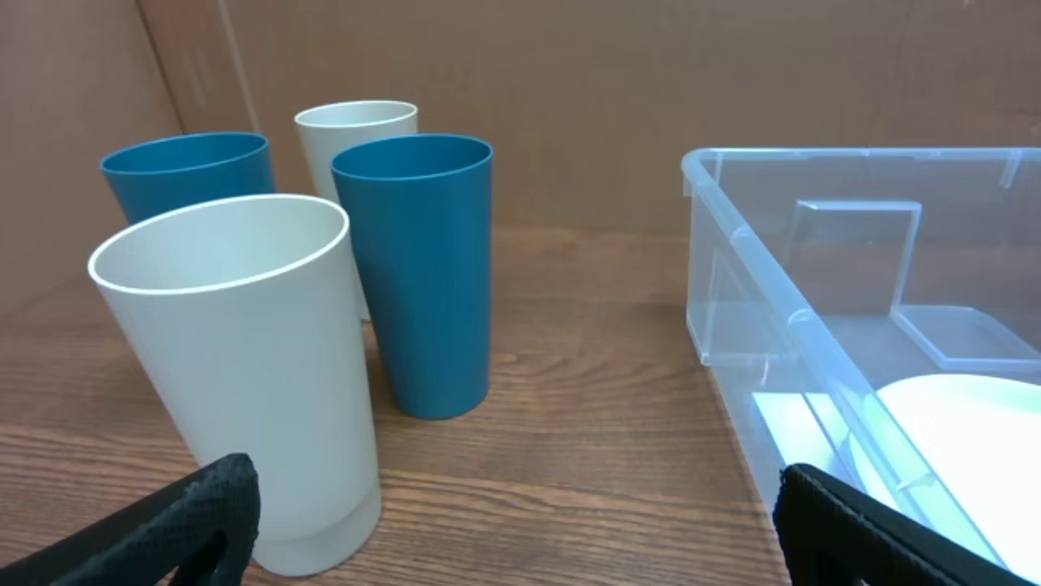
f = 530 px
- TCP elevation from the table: 6.6 in.
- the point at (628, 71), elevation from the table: 6.7 in.
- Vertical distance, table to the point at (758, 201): 4.1 in.
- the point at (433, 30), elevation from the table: 8.3 in.
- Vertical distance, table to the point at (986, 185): 4.4 in.
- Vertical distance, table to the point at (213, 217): 6.3 in.
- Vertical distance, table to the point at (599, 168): 2.8 in.
